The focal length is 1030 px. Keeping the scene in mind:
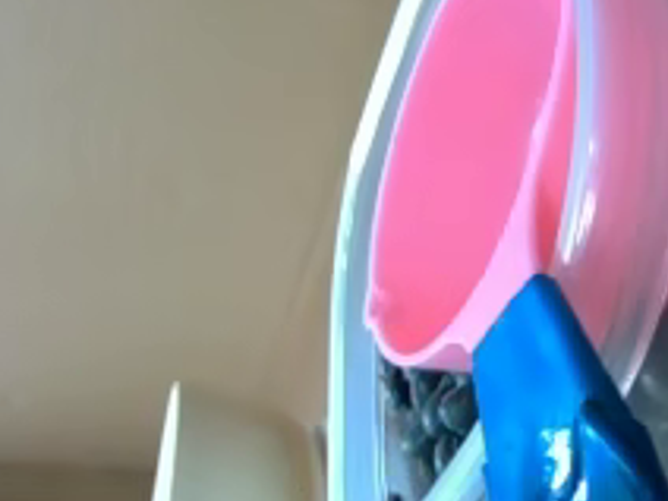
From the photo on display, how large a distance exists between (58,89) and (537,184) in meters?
0.633

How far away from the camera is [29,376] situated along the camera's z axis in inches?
42.44

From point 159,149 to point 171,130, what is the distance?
0.024 m

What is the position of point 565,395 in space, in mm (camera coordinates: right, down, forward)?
(22, 14, 95)

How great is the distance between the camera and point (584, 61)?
11.2cm

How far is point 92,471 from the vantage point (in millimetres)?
1270

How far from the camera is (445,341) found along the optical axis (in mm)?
143

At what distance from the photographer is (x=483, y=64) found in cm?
16.3

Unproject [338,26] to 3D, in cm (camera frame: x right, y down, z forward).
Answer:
(0.5, -14.0, 64.8)

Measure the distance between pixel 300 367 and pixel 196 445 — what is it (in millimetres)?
445

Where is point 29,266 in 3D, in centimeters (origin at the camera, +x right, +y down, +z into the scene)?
(-23.5, 1.1, 90.1)

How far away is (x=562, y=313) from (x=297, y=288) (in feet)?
2.703

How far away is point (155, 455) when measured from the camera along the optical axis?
49.04 inches

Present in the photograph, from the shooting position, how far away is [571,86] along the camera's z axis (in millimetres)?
119

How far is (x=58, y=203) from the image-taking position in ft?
2.702

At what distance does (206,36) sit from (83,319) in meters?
0.397

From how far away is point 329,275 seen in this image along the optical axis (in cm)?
77.8
